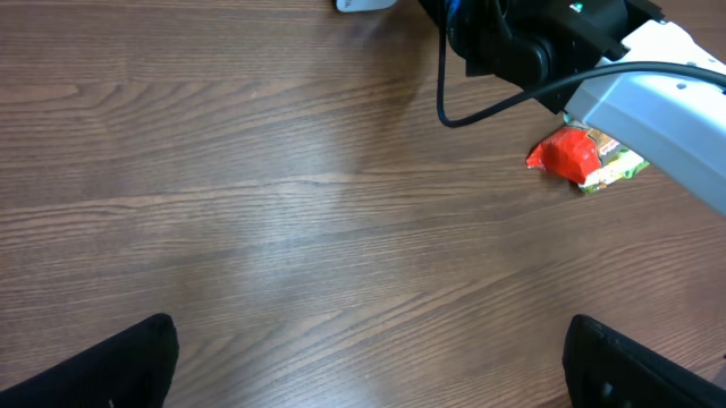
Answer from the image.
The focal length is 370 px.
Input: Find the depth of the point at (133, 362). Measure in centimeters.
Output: about 8 centimeters
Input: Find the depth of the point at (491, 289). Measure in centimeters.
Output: about 50 centimeters
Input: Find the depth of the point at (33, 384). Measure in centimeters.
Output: about 6 centimeters
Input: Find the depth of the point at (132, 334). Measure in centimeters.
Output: about 8 centimeters
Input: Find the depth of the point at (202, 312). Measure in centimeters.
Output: about 39 centimeters
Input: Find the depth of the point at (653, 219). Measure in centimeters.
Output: about 60 centimeters
